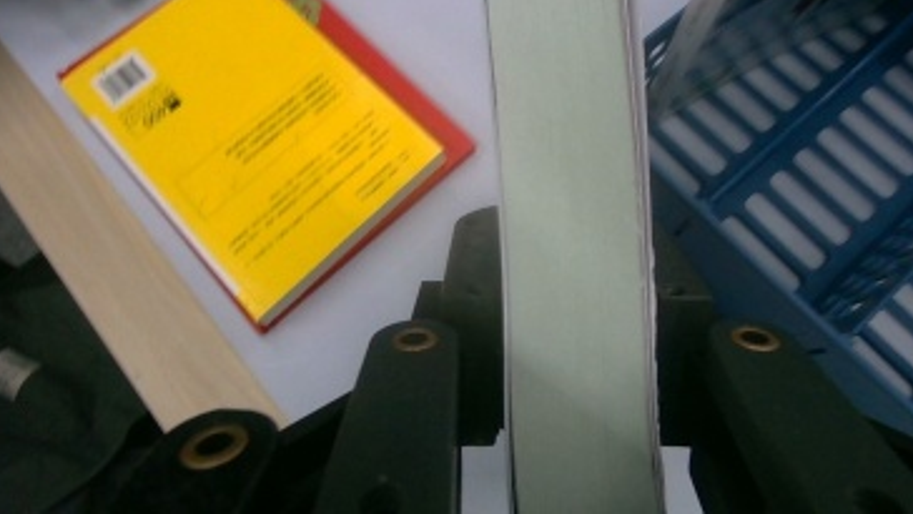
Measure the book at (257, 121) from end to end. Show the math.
Actual size ≈ 17.2 cm
Endpoints: (158, 206), (360, 33)
Size in pixels = √((360 − 158)² + (206 − 33)²) = 266 px
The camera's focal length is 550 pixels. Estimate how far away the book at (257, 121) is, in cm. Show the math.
Depth = focal length × actual size / size in pixels = 550 × 17.2 / 266 = 35.6 cm
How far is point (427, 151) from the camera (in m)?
0.33
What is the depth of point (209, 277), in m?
0.34
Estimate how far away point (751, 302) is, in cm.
27.1
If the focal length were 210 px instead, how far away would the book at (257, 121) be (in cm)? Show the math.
Depth = focal length × actual size / size in pixels = 210 × 17.2 / 266 = 13.6 cm
